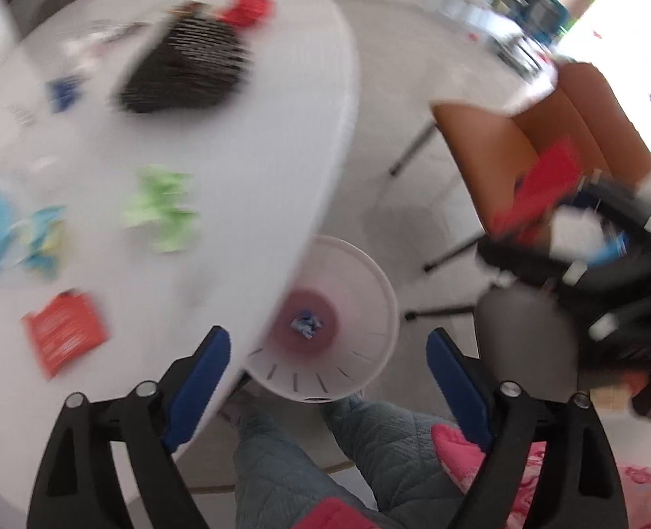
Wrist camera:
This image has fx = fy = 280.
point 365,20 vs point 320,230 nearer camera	point 320,230
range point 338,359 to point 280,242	382 mm
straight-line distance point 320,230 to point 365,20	1740 mm
